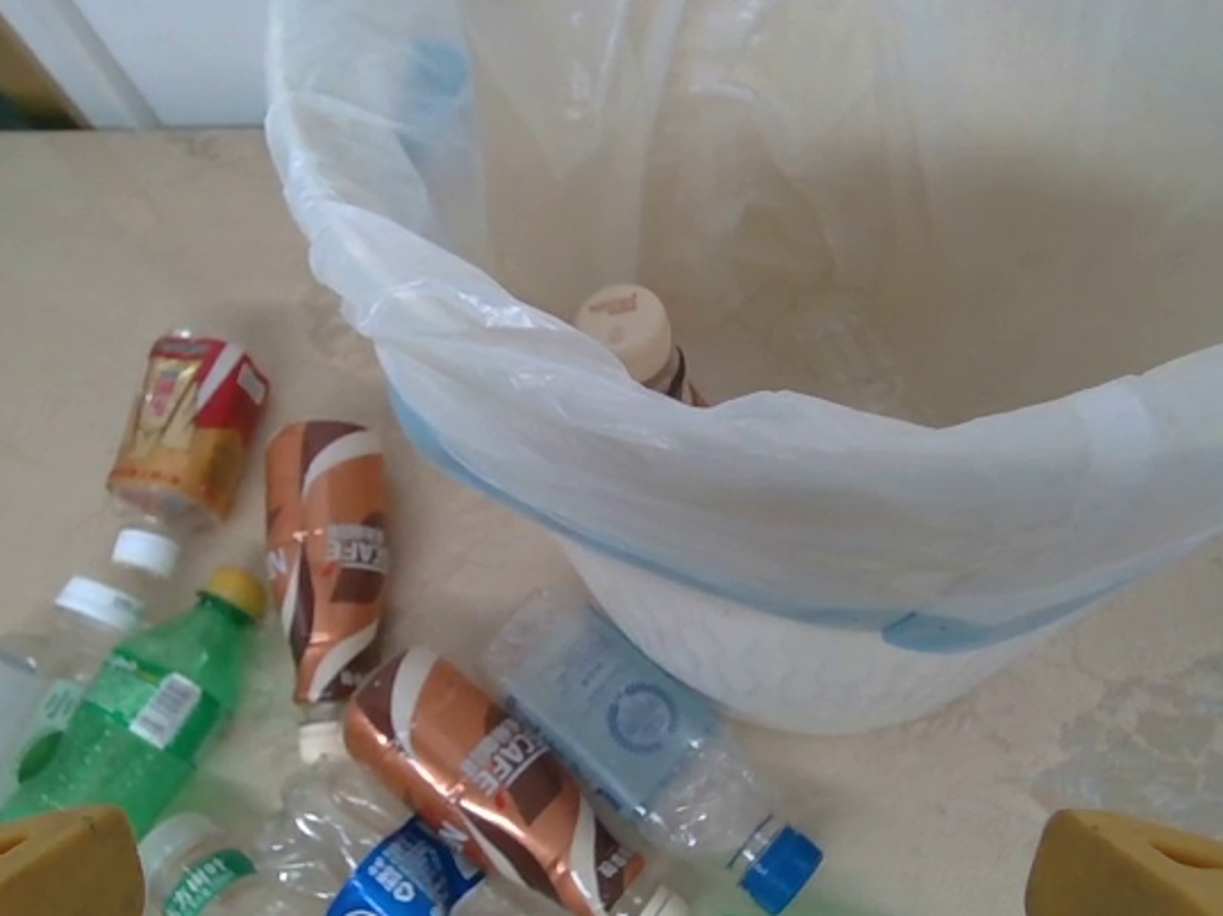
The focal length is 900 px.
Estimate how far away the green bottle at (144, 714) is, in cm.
41.5
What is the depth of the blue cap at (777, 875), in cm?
34.0
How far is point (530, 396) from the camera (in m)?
0.141
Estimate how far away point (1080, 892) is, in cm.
8.5
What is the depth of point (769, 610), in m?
0.193
